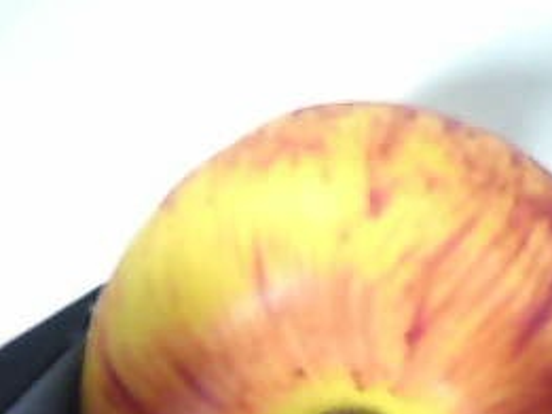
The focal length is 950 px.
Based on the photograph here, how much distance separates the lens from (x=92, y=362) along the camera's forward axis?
0.105 m

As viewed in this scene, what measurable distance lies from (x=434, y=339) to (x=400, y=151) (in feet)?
0.064

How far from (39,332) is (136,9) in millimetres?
84

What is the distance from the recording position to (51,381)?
0.339ft

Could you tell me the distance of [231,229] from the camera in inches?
3.80

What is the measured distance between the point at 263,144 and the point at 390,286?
2.2cm

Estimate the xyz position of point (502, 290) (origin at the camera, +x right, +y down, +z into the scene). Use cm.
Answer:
(2.2, 0.8, 9.2)

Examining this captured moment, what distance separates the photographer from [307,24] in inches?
6.99

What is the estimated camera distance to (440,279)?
0.091 metres

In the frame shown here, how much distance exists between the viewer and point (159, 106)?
185 mm

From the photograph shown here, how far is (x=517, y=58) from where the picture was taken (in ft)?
0.553

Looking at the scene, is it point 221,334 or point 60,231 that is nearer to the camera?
point 221,334

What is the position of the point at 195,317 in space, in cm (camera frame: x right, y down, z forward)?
(-0.8, 1.1, 9.5)

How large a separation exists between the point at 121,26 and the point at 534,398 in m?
0.114

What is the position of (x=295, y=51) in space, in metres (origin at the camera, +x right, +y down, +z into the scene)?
(0.003, -0.029, 0.179)

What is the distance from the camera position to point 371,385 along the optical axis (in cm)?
9.2

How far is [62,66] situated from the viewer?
0.589 ft

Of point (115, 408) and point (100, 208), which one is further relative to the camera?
point (100, 208)

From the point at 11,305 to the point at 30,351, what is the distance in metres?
0.087
